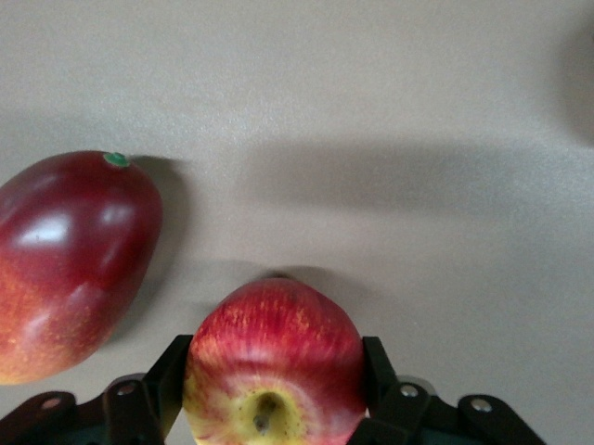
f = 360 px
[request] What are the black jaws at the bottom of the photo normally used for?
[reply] Gripping and picking up objects
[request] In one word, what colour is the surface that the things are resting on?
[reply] Grey
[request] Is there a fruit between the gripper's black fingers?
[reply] Yes, a red and yellow apple is between them.
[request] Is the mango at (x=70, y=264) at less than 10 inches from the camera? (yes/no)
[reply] Yes.
